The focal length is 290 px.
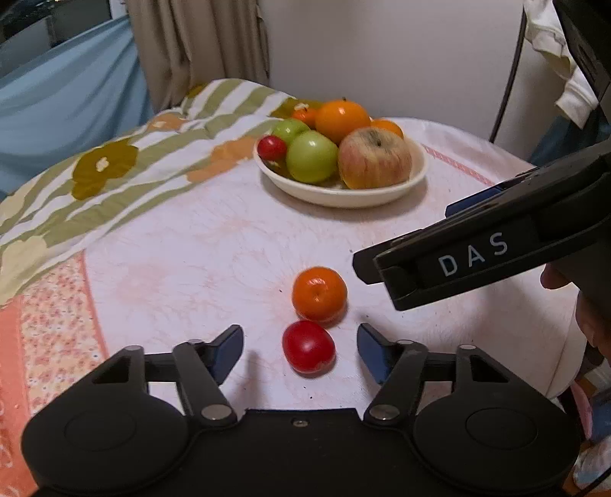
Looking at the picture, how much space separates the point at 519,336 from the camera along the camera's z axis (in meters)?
0.174

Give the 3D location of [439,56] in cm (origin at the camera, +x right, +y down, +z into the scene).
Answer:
(45.1, -67.8, 65.3)

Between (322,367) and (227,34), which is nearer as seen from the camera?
(322,367)

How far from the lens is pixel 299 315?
0.201 metres

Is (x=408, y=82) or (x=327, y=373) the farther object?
(x=408, y=82)

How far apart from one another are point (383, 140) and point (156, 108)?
1.275 meters

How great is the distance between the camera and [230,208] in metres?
0.282

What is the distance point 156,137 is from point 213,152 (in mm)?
204

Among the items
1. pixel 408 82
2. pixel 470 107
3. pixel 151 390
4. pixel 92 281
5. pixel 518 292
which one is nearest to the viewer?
pixel 151 390

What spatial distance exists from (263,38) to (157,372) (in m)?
1.561

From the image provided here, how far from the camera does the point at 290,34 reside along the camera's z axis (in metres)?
1.005

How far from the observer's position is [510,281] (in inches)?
8.22

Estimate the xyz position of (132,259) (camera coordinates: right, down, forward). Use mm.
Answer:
(-163, -6, 243)

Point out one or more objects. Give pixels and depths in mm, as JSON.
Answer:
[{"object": "loose red fruit", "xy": [308, 346], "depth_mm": 162}, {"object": "cream bowl", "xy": [336, 195], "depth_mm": 239}]

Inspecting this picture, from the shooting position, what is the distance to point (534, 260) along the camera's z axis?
0.061 metres

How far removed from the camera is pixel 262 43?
43.98 inches

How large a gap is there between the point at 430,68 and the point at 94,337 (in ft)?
3.538

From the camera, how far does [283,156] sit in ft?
0.933
